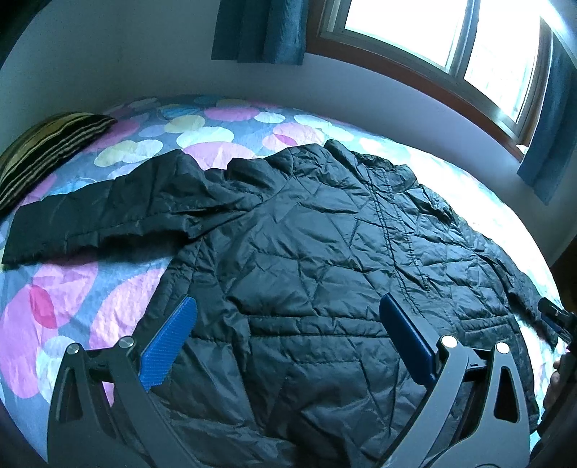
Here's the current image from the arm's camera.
Question: which of the surface at (252, 218) and the surface at (302, 347) does the camera see from farther away
Answer: The surface at (252, 218).

Question: which of the surface at (430, 162) and the surface at (220, 334) does the camera see from farther away
Answer: The surface at (430, 162).

Question: which of the surface at (184, 395) and the surface at (207, 118) does the camera see from farther away
Answer: The surface at (207, 118).

Question: Can you measure the surface at (220, 334) to the surface at (362, 290)? In cm, please.
Answer: 14.0 centimeters.

Question: What's the depth to the surface at (362, 290)? In cm, please.
Answer: 21.0 centimeters.

